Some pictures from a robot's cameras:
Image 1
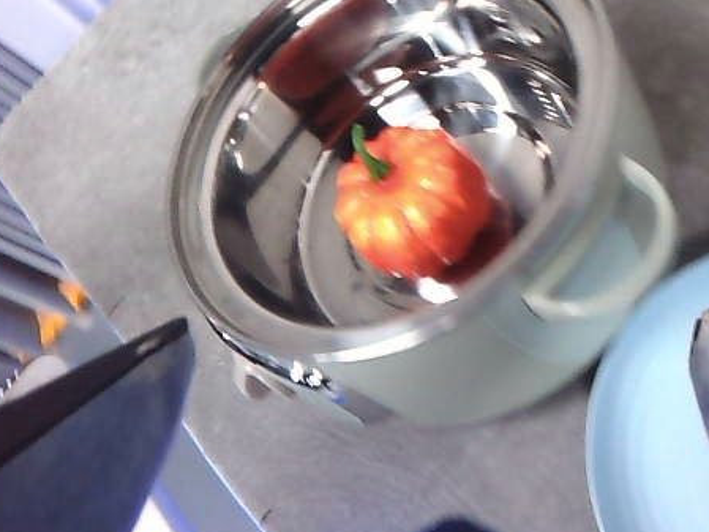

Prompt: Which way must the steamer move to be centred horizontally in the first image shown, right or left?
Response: left

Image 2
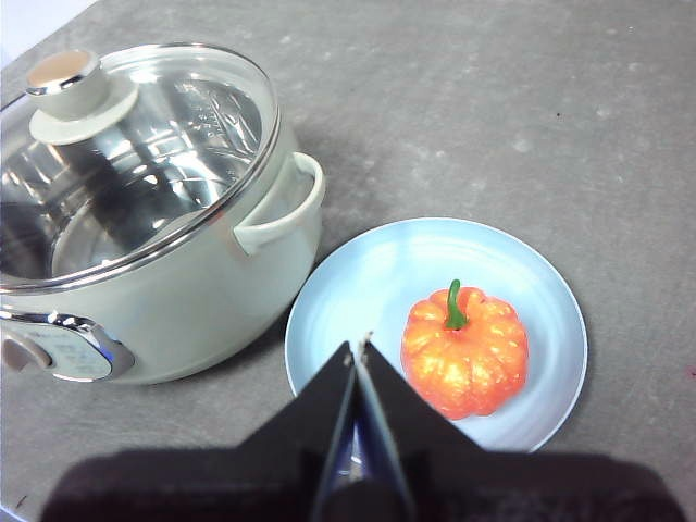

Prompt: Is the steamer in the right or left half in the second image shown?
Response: left

